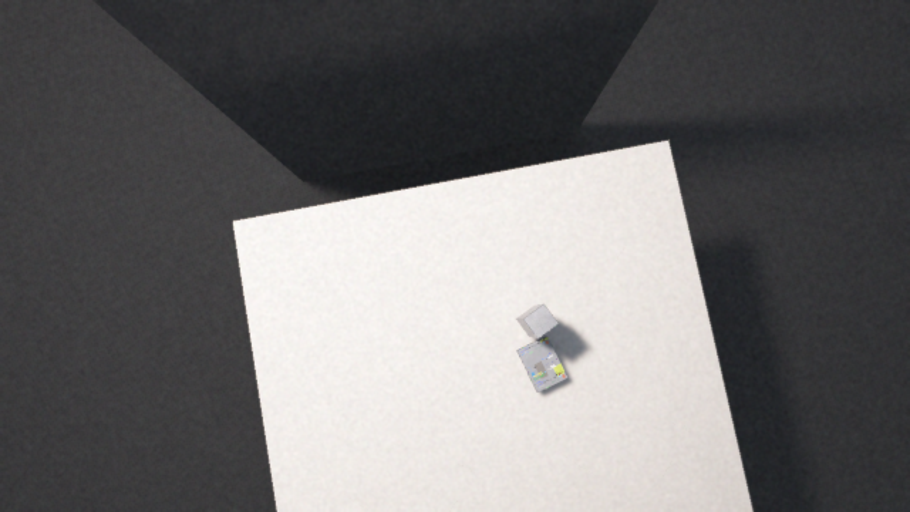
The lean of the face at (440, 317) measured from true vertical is 90 deg.
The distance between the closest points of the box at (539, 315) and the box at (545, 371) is 1.2 centimetres.
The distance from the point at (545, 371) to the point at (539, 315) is 14.7 centimetres.
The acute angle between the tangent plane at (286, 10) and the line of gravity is 0 deg.
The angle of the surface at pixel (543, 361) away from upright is 90 deg.
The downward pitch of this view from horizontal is 84 deg.
